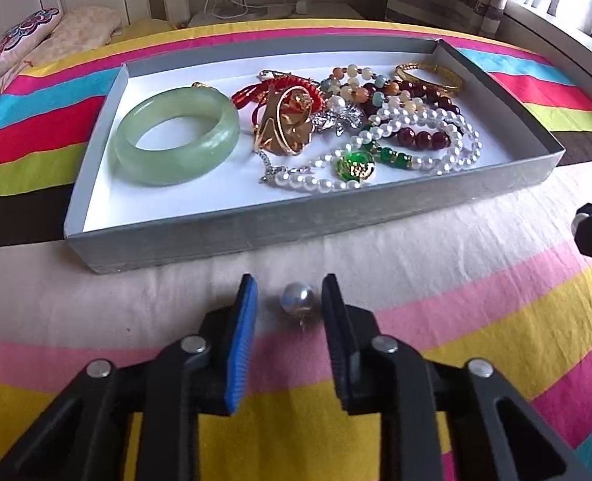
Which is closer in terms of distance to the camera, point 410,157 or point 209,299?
point 209,299

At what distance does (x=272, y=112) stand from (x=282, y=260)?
7.3 centimetres

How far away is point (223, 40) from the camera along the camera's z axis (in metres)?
0.285

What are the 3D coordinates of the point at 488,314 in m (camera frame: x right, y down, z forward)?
(0.090, 0.037, 0.128)

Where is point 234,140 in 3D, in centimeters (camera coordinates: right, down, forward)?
(-3.4, -5.5, 16.9)

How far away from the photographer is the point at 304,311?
0.123 m

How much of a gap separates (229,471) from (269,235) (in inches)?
3.87

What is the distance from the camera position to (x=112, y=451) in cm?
5.2

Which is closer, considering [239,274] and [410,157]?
[239,274]

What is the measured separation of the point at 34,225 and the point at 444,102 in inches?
11.68

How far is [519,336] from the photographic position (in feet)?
0.396

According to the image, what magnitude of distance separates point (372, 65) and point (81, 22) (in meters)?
0.875

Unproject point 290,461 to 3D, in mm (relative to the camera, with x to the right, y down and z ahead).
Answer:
(-2, 81, 96)

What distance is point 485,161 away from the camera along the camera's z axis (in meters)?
0.183

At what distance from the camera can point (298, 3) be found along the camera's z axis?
0.700 metres

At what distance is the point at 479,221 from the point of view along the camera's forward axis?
0.517ft

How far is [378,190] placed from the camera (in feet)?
0.416

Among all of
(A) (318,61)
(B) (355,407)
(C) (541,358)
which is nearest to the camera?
(B) (355,407)

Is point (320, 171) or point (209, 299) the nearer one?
point (209, 299)

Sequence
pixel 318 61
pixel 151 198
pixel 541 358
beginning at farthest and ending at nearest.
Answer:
1. pixel 318 61
2. pixel 151 198
3. pixel 541 358

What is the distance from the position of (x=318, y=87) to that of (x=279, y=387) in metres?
0.192

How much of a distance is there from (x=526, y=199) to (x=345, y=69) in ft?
0.520

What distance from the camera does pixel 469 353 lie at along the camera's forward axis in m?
0.118
